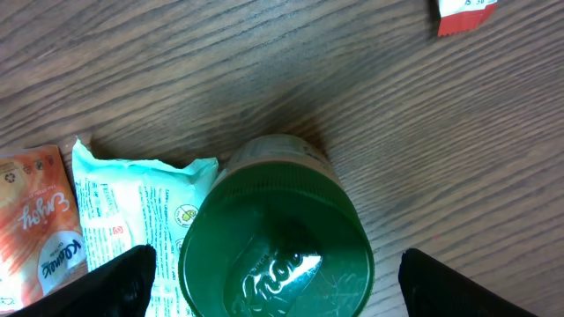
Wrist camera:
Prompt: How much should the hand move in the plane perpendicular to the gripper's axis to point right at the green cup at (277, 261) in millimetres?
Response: Left by 1 millimetre; up by 4 millimetres

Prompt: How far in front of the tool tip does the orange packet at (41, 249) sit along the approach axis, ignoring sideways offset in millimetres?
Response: Approx. 44 millimetres

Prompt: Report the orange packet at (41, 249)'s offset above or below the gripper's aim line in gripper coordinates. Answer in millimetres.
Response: Down by 37 millimetres

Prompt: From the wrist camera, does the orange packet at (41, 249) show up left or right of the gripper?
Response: Left

